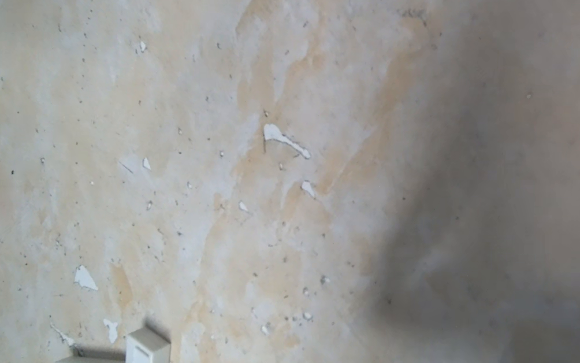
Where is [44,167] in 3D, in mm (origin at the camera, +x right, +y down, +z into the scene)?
(-121, -5, 234)

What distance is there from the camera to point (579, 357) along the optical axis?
7.4cm

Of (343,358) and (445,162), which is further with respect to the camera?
(343,358)

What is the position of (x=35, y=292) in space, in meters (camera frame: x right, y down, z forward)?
(-0.138, 0.059, 0.253)

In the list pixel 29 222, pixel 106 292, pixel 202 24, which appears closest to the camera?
pixel 202 24

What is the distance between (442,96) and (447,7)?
0.065 feet

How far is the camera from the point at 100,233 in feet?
0.670

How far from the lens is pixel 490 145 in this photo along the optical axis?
86 mm

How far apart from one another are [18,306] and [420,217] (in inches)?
10.39

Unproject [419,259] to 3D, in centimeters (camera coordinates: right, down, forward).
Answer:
(3.5, 1.9, 9.9)

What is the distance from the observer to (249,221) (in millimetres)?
140

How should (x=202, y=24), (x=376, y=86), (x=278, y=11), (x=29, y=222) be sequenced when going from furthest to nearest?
(x=29, y=222), (x=202, y=24), (x=278, y=11), (x=376, y=86)

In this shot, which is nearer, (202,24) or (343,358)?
(343,358)

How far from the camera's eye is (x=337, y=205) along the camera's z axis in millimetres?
116

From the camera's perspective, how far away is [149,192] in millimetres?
177

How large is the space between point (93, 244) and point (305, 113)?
0.452 ft

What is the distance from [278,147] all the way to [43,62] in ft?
0.508

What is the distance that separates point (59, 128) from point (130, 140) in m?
0.058

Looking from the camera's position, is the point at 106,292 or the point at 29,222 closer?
the point at 106,292

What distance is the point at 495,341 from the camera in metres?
0.087

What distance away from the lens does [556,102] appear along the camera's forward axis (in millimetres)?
76

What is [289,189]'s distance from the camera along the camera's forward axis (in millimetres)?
128

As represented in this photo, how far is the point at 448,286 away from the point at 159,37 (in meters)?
0.137
